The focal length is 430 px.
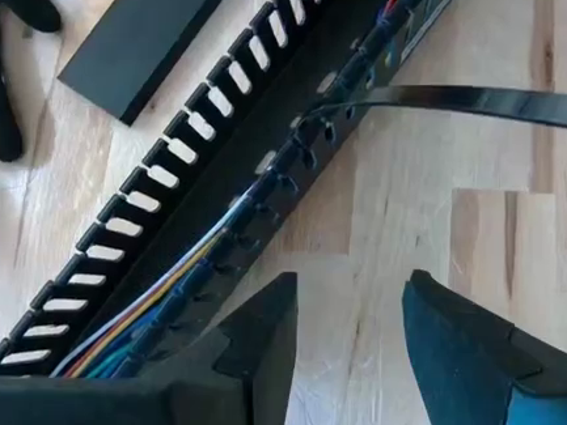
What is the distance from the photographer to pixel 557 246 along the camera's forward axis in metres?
0.173

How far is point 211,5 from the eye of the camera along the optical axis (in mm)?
237

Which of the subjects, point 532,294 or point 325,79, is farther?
point 325,79

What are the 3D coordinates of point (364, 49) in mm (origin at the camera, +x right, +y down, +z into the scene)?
(32, -63, 163)

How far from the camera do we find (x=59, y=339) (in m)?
0.191

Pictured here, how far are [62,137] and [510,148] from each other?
232mm

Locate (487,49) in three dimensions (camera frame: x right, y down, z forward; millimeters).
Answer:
(98, -79, 198)

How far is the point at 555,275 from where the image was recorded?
6.73 inches

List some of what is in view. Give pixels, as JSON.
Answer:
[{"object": "slotted duct", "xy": [148, 204]}]

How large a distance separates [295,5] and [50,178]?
6.37 inches

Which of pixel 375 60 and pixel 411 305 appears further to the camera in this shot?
pixel 375 60

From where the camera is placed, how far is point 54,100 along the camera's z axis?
24.8cm

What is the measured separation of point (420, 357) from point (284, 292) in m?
0.033

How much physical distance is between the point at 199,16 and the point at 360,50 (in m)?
0.115

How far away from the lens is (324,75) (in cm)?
21.2

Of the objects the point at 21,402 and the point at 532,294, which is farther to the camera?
the point at 532,294

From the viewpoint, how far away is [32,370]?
185 mm

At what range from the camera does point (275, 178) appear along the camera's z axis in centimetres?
16.1
